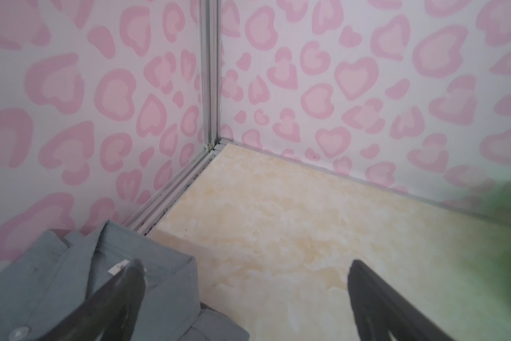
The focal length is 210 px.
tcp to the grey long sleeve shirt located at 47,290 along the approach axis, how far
I'd say 0.071 m.
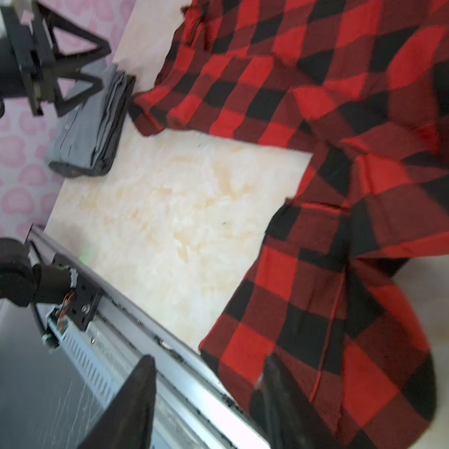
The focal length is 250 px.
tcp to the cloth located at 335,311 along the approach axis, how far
I'd say 0.088 m.
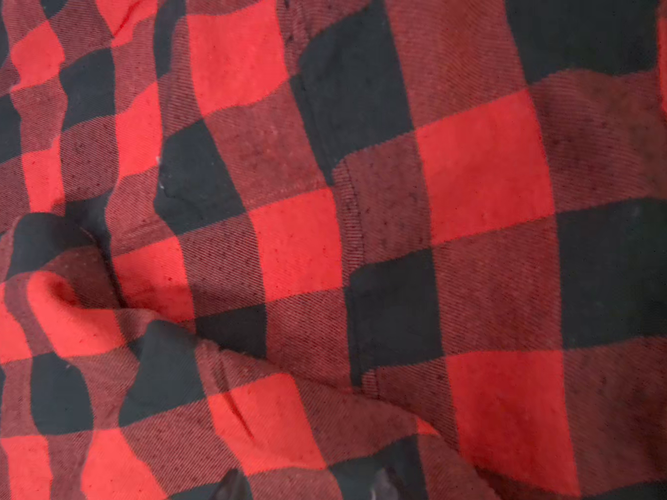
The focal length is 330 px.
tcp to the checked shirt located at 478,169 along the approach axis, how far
I'd say 0.056 m.
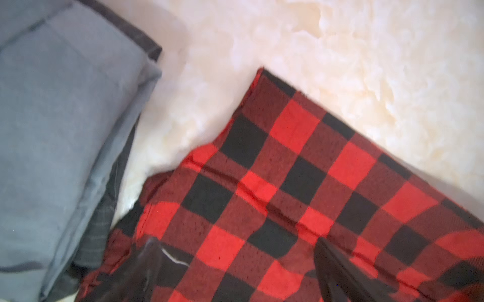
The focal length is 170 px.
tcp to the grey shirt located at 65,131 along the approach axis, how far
I'd say 0.034 m.
